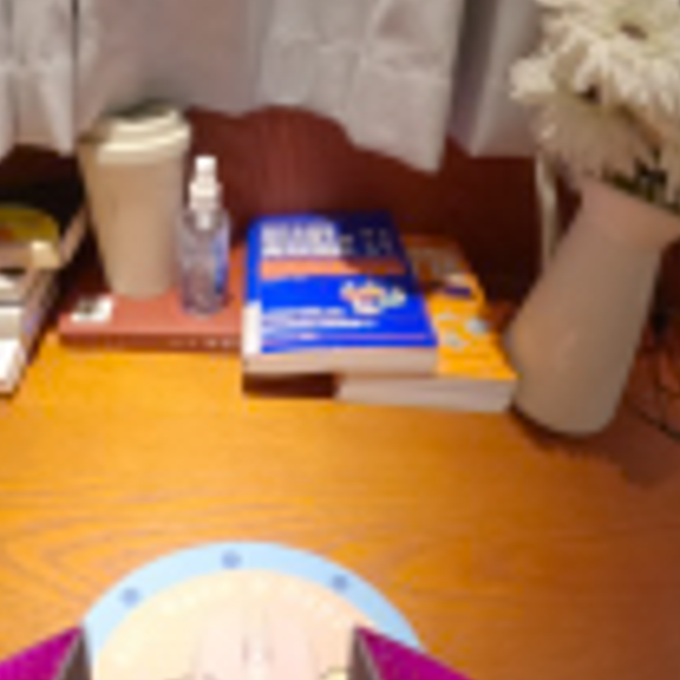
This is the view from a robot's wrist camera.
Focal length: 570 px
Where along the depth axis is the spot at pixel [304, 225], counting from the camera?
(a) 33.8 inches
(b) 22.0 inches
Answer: b
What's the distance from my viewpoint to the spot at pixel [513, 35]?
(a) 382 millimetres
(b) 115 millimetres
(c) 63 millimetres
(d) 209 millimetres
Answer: a
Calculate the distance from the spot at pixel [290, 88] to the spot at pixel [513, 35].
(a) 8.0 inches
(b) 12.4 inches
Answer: a
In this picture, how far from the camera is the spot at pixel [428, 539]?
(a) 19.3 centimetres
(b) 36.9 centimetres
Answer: b
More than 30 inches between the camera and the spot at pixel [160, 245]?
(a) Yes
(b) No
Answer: b
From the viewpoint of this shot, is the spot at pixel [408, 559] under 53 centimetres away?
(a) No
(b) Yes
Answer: b
